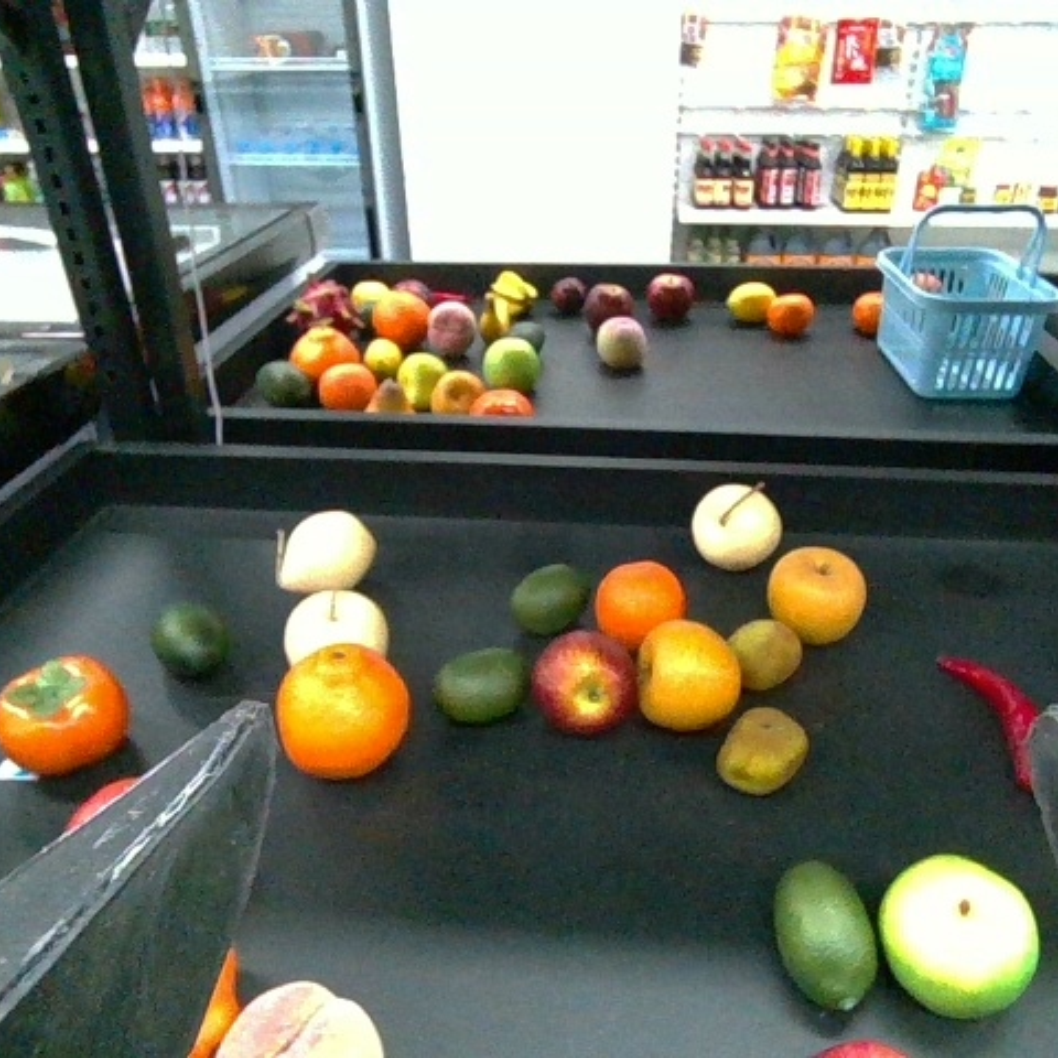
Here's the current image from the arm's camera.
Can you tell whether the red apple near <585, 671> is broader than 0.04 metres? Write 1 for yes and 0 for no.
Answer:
1
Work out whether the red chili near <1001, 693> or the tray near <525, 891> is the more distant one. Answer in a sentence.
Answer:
From the camera's viewpoint, the farther of the red chili near <1001, 693> and the tray near <525, 891> is the red chili.
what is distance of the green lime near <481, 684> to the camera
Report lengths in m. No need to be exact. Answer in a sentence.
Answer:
In camera coordinates, the green lime near <481, 684> has a depth of 0.70 metres.
